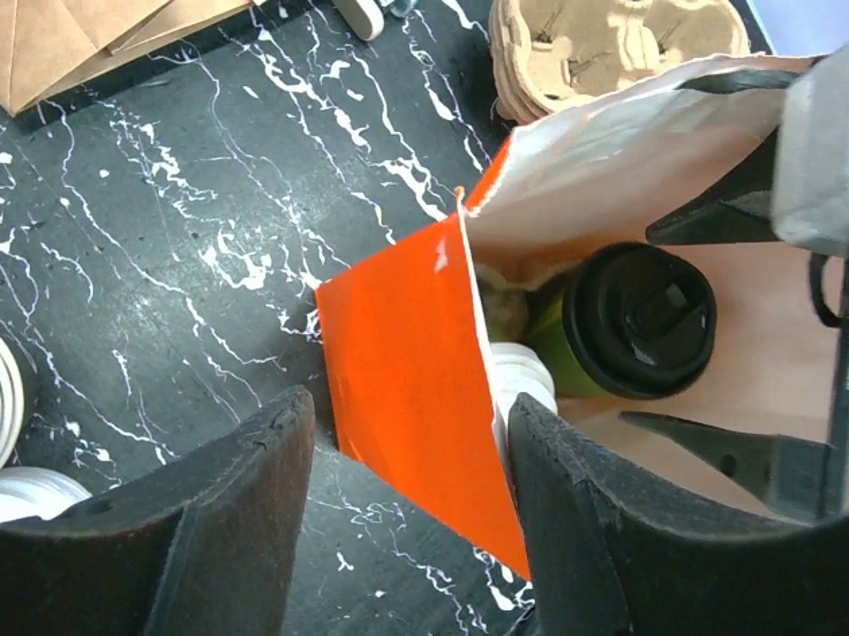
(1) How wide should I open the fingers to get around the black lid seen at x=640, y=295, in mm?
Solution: 76
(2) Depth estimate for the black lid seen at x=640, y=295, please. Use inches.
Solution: 11.7
